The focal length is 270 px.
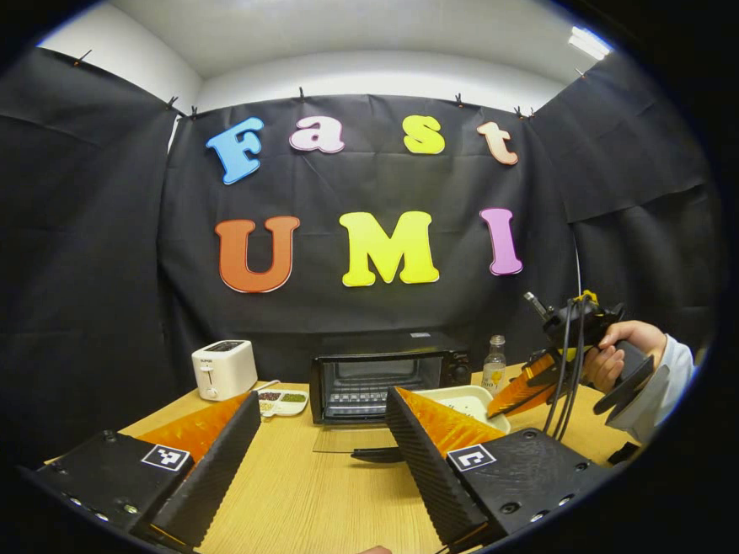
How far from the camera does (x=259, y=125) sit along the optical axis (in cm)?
91.0

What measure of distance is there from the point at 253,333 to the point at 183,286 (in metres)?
0.320

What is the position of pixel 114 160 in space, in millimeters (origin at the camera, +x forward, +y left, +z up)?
(496, 816, 458)

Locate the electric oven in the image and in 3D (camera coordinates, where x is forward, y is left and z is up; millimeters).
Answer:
(381, 375), at (669, -38, -295)

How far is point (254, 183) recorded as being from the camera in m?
0.891

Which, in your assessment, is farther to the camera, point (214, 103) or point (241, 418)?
point (214, 103)

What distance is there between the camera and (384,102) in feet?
3.195

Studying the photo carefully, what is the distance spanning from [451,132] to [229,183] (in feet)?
3.173

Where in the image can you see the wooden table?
(313, 499)

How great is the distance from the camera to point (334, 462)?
355mm

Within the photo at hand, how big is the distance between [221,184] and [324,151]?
43.1 cm

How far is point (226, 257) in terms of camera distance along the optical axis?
82.8 cm

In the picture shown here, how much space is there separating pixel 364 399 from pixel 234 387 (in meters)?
0.326

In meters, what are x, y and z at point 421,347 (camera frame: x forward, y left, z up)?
(0.541, -0.113, -0.165)

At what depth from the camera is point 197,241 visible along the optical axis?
2.612 feet

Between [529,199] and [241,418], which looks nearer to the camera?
[241,418]

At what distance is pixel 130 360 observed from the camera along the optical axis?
55.8 centimetres

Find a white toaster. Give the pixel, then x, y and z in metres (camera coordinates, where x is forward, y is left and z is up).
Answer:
(223, 367), at (0.550, 0.346, -0.254)

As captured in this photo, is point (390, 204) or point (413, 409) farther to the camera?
point (390, 204)

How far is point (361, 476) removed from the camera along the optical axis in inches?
12.39
